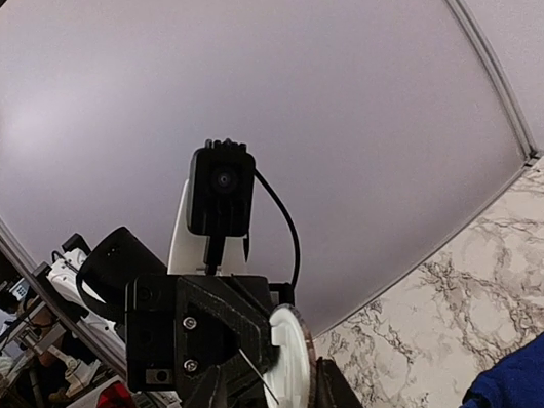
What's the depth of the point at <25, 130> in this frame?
567 mm.
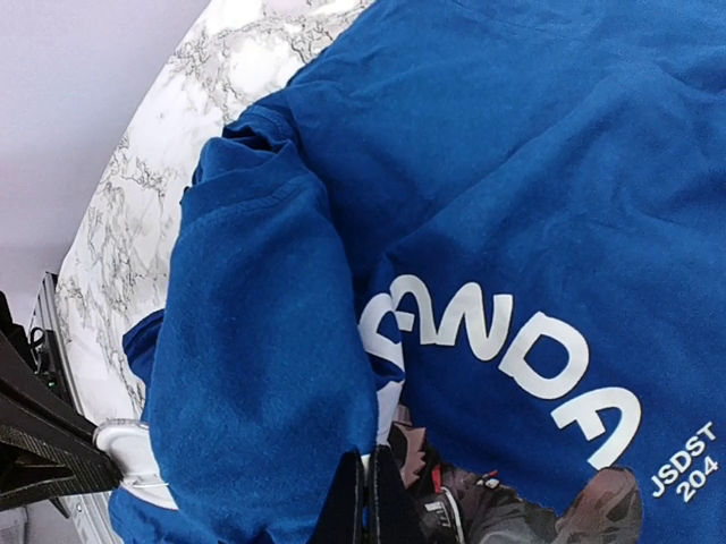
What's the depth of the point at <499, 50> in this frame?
154 mm.
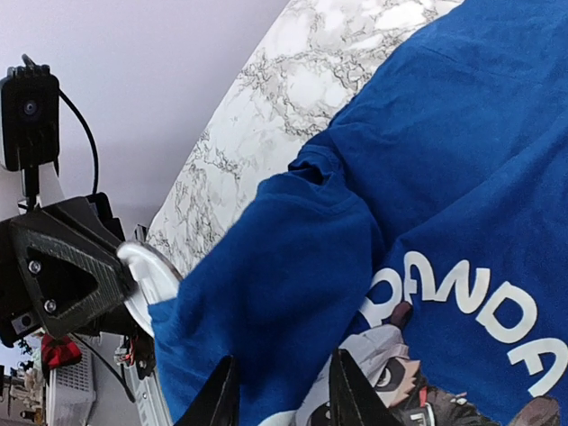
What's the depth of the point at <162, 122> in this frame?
500 mm.
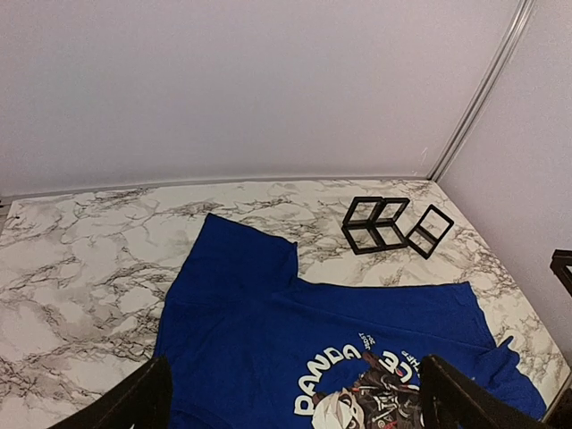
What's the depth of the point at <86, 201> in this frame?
471 mm.
